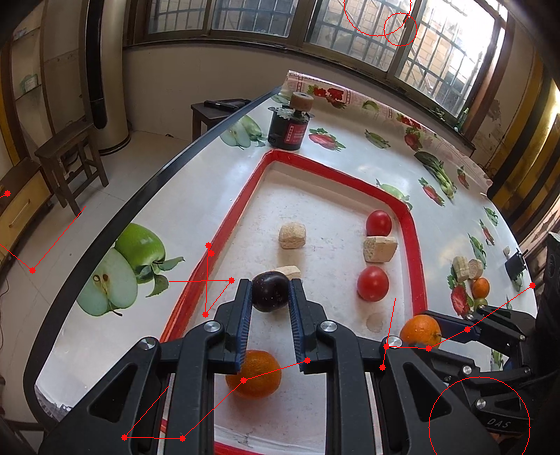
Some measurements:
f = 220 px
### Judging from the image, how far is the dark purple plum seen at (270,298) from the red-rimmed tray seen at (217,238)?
about 70 millimetres

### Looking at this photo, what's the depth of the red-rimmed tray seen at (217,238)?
about 165 millimetres

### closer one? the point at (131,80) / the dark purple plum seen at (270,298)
the dark purple plum seen at (270,298)

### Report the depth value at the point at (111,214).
about 1049 millimetres

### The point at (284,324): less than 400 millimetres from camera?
yes

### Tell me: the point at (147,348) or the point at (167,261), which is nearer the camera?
the point at (147,348)

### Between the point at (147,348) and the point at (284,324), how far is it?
about 117 millimetres

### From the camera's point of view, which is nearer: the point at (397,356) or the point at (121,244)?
the point at (397,356)

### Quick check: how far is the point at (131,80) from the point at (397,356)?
about 2123 millimetres

